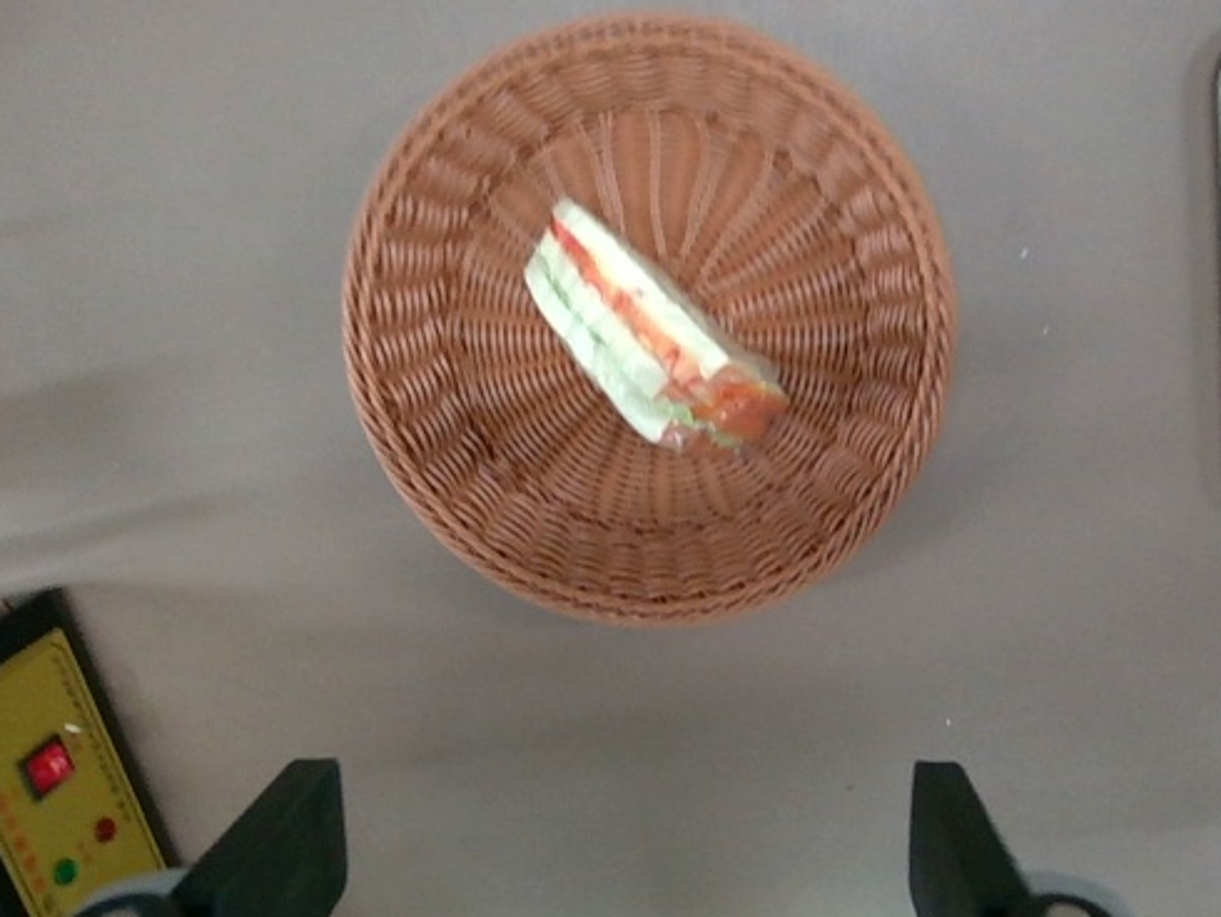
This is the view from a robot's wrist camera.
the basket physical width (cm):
29.0
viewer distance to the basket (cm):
49.9
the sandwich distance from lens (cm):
41.1
